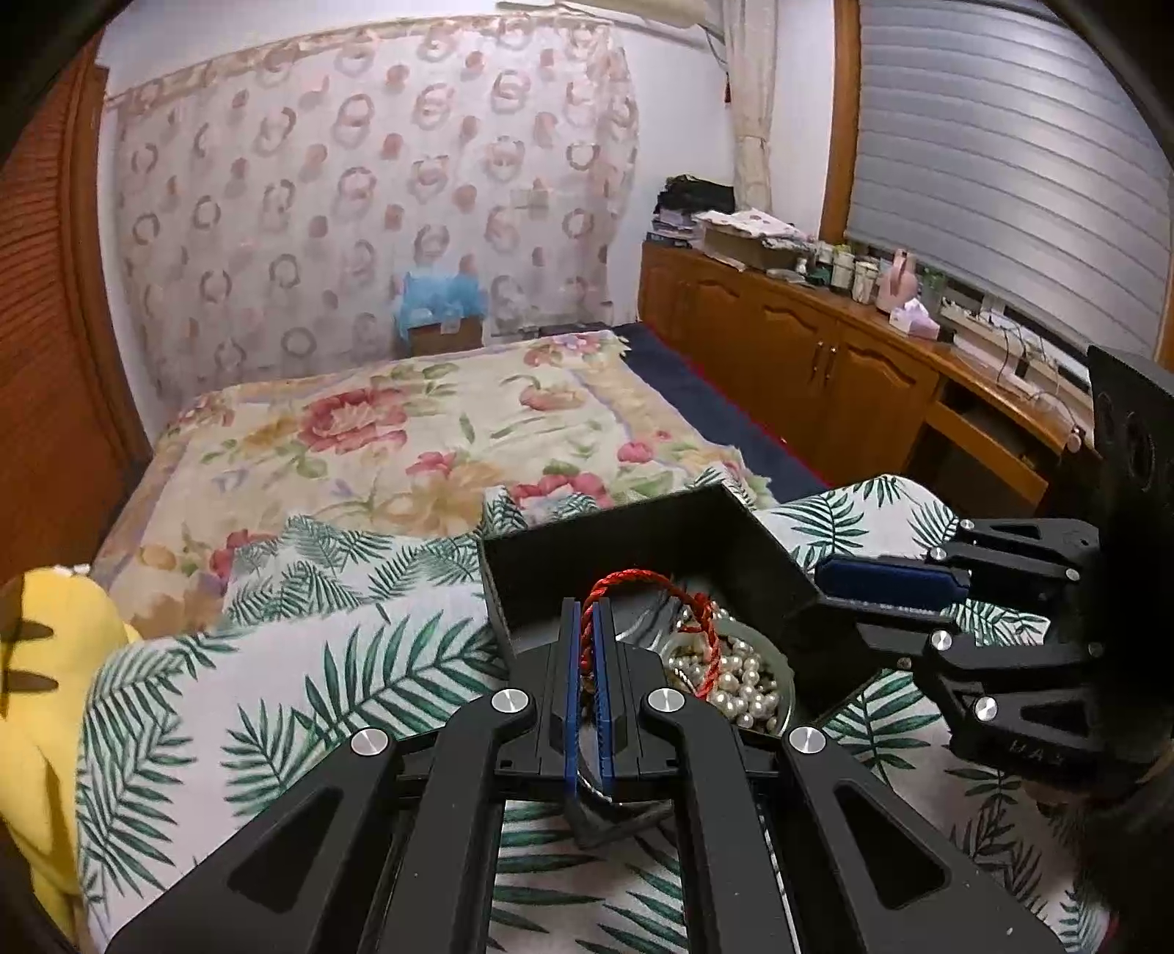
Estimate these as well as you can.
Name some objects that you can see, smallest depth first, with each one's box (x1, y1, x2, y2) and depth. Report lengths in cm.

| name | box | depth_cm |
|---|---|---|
| pink bottle | [876, 250, 918, 313] | 110.0 |
| glass jar | [852, 258, 880, 305] | 123.0 |
| glass jar | [830, 247, 855, 295] | 136.8 |
| cardboard box | [702, 224, 799, 272] | 149.3 |
| cardboard box | [396, 317, 483, 357] | 157.7 |
| black bag | [657, 175, 735, 214] | 163.0 |

